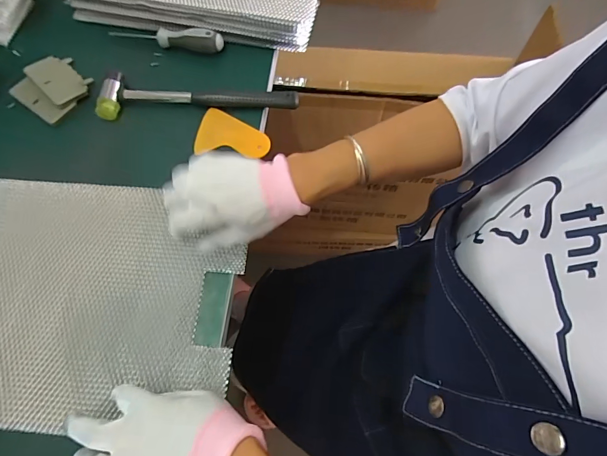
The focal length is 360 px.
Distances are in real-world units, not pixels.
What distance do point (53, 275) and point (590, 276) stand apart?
46.4cm

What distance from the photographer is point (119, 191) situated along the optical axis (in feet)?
1.339

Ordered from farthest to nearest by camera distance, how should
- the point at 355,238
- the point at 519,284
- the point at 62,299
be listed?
the point at 355,238 → the point at 62,299 → the point at 519,284

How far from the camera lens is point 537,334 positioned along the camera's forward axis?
20.0cm

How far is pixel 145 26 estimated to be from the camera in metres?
0.495

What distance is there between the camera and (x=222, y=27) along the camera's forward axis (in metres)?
0.472

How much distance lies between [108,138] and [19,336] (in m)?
0.248

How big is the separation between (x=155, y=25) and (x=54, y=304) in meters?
0.376

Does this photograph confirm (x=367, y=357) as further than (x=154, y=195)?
Yes

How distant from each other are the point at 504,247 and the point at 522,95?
0.443 feet

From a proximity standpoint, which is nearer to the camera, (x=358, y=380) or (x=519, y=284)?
(x=519, y=284)

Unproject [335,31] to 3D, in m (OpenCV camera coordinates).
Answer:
(0.141, -0.854, 1.569)

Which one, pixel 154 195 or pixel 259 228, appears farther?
pixel 154 195

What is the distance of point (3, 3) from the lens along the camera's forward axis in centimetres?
45.4

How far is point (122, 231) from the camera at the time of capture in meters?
0.399

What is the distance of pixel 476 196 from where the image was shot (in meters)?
0.289

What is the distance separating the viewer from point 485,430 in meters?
0.201

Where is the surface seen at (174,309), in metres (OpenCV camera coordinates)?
(-0.133, 0.084, 0.373)

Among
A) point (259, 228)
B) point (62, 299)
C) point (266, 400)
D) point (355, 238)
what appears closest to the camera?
point (259, 228)

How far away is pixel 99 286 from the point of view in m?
0.384

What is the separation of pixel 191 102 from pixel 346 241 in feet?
2.109

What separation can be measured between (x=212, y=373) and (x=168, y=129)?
0.309 metres

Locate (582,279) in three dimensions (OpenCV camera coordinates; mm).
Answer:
(147, 27, 190)
